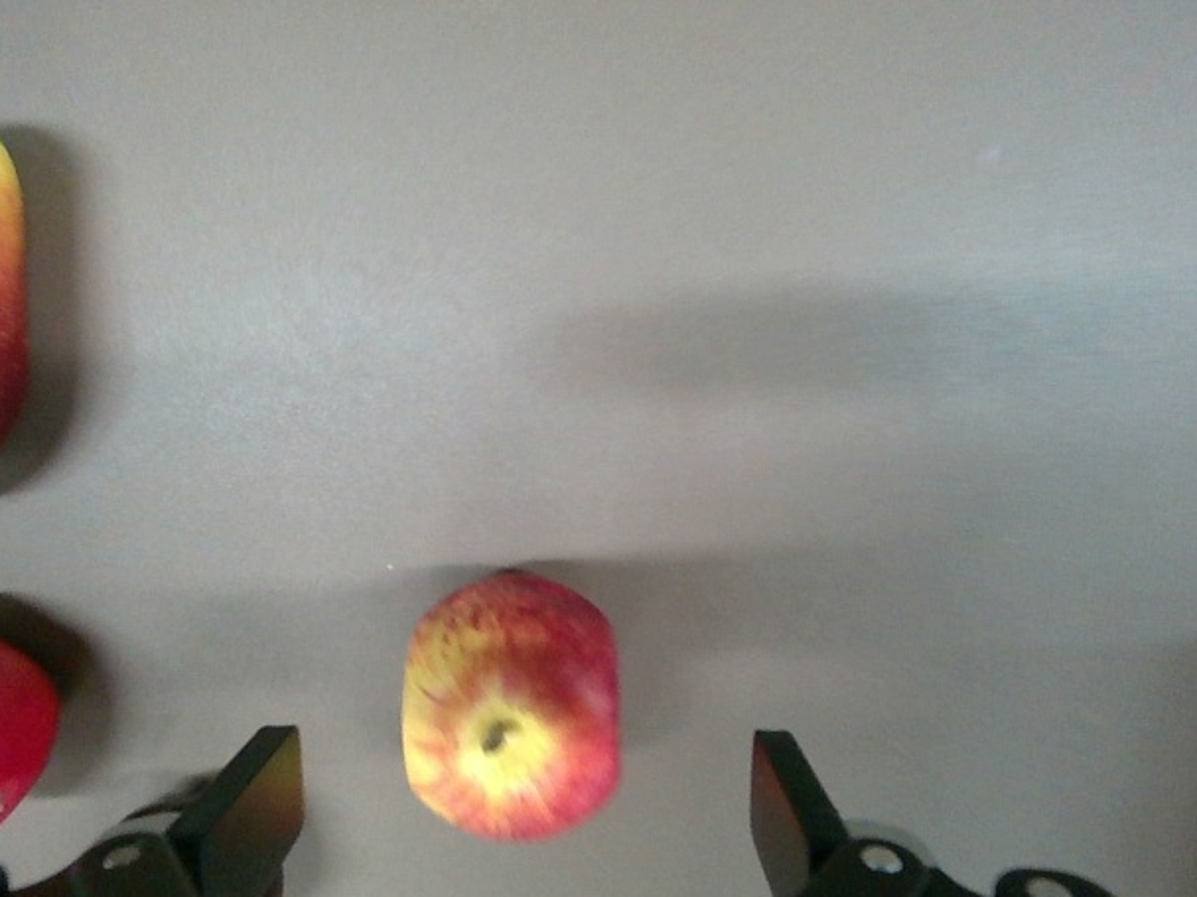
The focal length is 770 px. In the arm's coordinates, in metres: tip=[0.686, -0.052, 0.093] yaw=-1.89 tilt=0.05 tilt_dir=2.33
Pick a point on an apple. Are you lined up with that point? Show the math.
Apple: at (511, 704)
Spot straight below the gripper: (538, 700)
Offset right in the picture ~ -0.007 m
Offset up in the picture ~ -0.001 m
Picture right, in the arm's axes = (cos(yaw), sin(yaw)) = (cos(-1.89), sin(-1.89)) = (-0.314, -0.949)
Picture up, in the arm's axes = (-sin(yaw), cos(yaw)) = (0.949, -0.314)
Move = offset right * picture right + offset up * picture up = -0.007 * (-0.314, -0.949) + (-0.001) * (0.949, -0.314) = (0.001, 0.007) m
Target = tip + move = (0.686, -0.052) + (0.001, 0.007) = (0.687, -0.045) m
Length of the move = sqrt(0.001**2 + 0.007**2) = 0.007 m
Lined up (within 0.02 m)? 0.007 < 0.02, so yes
